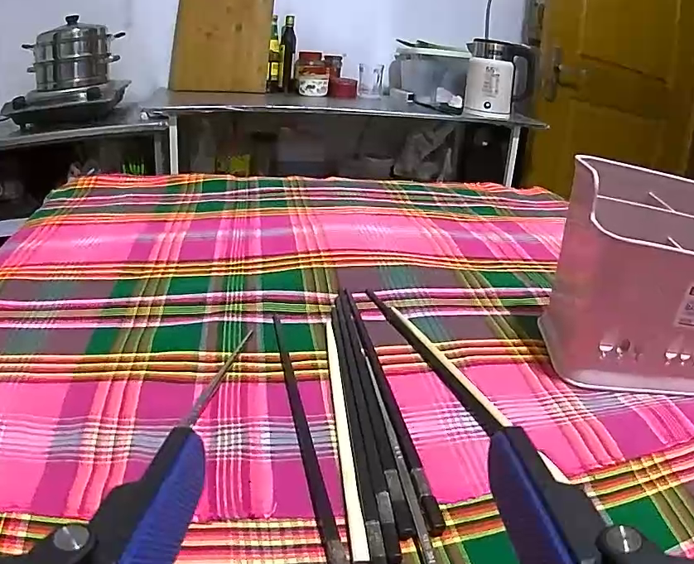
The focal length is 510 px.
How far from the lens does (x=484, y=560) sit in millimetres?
199

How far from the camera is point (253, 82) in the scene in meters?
1.551

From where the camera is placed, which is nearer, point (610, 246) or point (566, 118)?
point (610, 246)

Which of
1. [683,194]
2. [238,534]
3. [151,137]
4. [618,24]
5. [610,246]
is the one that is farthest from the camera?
[618,24]

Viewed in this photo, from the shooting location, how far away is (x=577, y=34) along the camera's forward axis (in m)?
1.437

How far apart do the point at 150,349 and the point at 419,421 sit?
182mm

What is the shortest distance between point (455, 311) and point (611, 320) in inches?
5.06

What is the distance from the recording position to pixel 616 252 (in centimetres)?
28.0

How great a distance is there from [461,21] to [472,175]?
23.38 inches

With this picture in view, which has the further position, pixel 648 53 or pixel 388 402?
pixel 648 53

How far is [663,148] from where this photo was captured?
1744 millimetres

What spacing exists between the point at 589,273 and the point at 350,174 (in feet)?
4.864

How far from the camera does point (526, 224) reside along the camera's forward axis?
605 millimetres

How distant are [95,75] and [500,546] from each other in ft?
4.861

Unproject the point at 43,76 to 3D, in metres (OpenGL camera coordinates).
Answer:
(-0.851, 0.588, -1.170)

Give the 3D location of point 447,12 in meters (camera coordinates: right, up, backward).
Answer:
(0.369, 0.990, -1.663)

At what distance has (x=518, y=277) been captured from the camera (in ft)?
1.533

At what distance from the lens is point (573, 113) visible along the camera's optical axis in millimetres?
1558

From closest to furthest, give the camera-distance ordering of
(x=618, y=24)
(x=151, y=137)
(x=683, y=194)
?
1. (x=683, y=194)
2. (x=151, y=137)
3. (x=618, y=24)

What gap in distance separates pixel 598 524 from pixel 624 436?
0.239 metres

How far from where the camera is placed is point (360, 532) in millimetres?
208

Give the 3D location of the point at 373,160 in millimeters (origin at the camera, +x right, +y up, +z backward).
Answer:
(93, 421, -1733)
